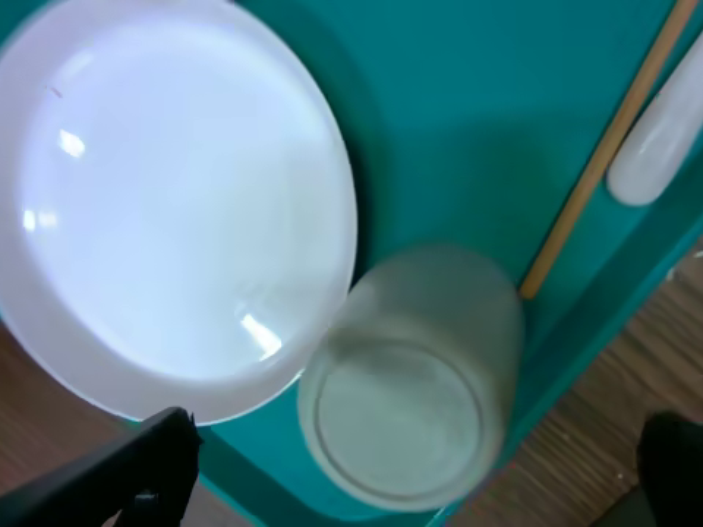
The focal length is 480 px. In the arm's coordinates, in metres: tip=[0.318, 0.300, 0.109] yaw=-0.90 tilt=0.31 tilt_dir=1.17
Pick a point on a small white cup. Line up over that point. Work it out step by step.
Small white cup: at (407, 387)
Spot straight below the gripper: (433, 383)
Gap right in the image ≈ -0.006 m
Gap up in the image ≈ -0.001 m
Image right, in the arm's axes = (cos(yaw), sin(yaw)) = (cos(-0.90), sin(-0.90)) = (0.622, -0.783)
Image up, in the arm's axes = (-sin(yaw), cos(yaw)) = (0.783, 0.622)
Move = gap right · image right + gap up · image up = -0.006 · (0.622, -0.783) + (-0.001) · (0.783, 0.622) = (-0.005, 0.004) m
Goal = tip + move = (0.318, 0.300) + (-0.005, 0.004) = (0.313, 0.304) m
Length of the move = √((-0.005)² + 0.004²) = 0.006 m
Already lined up (within 0.02 m)? 0.006 < 0.02, so yes
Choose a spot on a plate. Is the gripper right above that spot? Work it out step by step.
Plate: at (158, 205)
Spot straight below the gripper: (433, 383)
Gap right in the image ≈ -0.141 m
Gap up in the image ≈ 0.040 m
Image right, in the arm's axes = (cos(yaw), sin(yaw)) = (cos(-0.90), sin(-0.90)) = (0.622, -0.783)
Image up, in the arm's axes = (-sin(yaw), cos(yaw)) = (0.783, 0.622)
Move = gap right · image right + gap up · image up = -0.141 · (0.622, -0.783) + 0.040 · (0.783, 0.622) = (-0.056, 0.135) m
Goal = tip + move = (0.318, 0.300) + (-0.056, 0.135) = (0.262, 0.435) m
Length of the move = √((-0.056)² + 0.135²) = 0.146 m
Lined up (within 0.02 m)? 0.146 ≥ 0.02, so no
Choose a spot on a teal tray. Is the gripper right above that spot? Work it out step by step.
Teal tray: at (510, 117)
Spot straight below the gripper: (433, 383)
Gap right in the image ≈ 0.020 m
Gap up in the image ≈ 0.076 m
Image right, in the arm's axes = (cos(yaw), sin(yaw)) = (cos(-0.90), sin(-0.90)) = (0.622, -0.783)
Image up, in the arm's axes = (-sin(yaw), cos(yaw)) = (0.783, 0.622)
Move = gap right · image right + gap up · image up = 0.020 · (0.622, -0.783) + 0.076 · (0.783, 0.622) = (0.072, 0.032) m
Goal = tip + move = (0.318, 0.300) + (0.072, 0.032) = (0.390, 0.332) m
Length of the move = √(0.072² + 0.032²) = 0.079 m
Lined up (within 0.02 m)? 0.079 ≥ 0.02, so no
